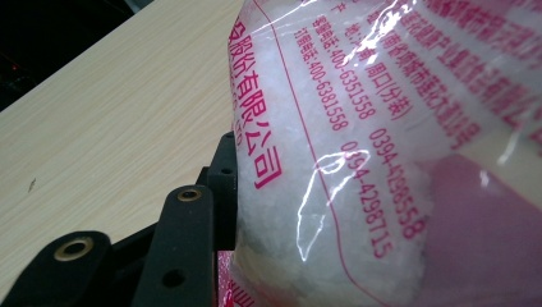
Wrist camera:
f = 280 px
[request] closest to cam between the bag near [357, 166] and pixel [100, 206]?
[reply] Should be the bag near [357, 166].
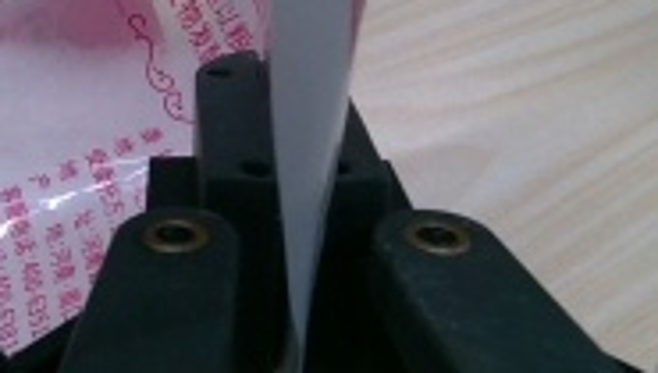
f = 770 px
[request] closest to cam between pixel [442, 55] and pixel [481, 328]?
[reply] Should be pixel [481, 328].
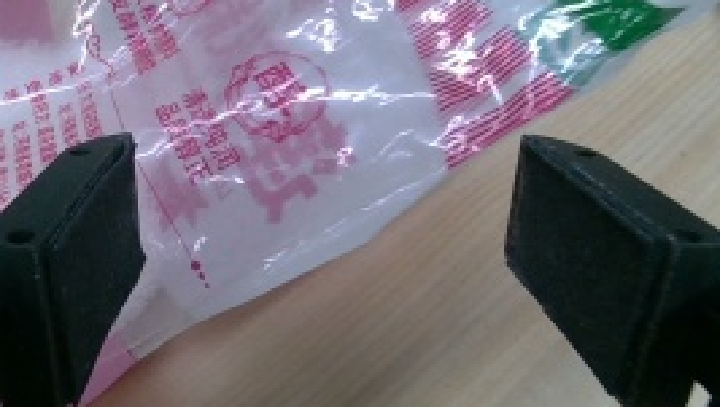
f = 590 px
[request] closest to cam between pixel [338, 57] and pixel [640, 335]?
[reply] Should be pixel [640, 335].
